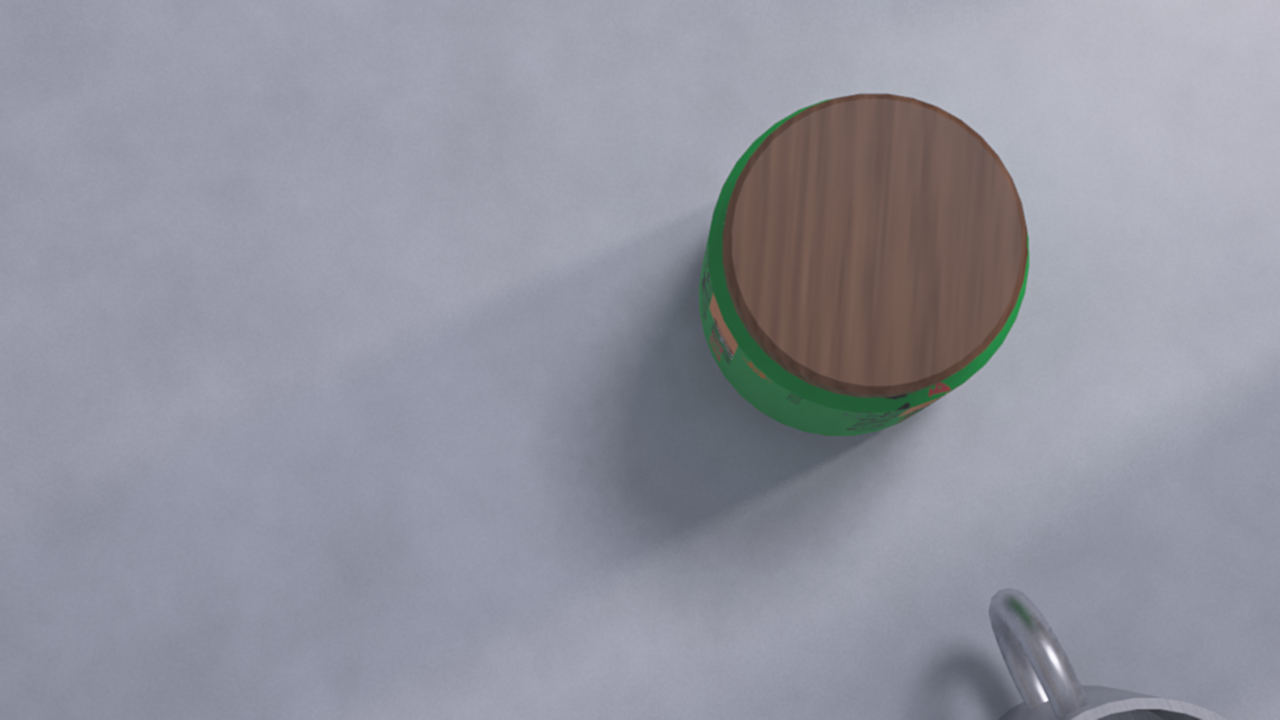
The camera's distance to the spot at (x=693, y=582) is greater than its distance to the spot at (x=845, y=112) by 11 cm.
The camera depth at the jar at pixel (x=862, y=263) is 61 cm.
For the spot at (x=435, y=694) versus the spot at (x=932, y=133), the deeper object is the spot at (x=435, y=694).
The distance of the mug at pixel (x=1062, y=676) from the jar at pixel (x=862, y=263) is about 13 cm.
Along the camera's viewing axis, the spot at (x=256, y=718) is 71 cm out.
The mug at pixel (x=1062, y=676) sits 64 cm from the camera.
The camera is separated from the spot at (x=1127, y=398) by 73 cm.
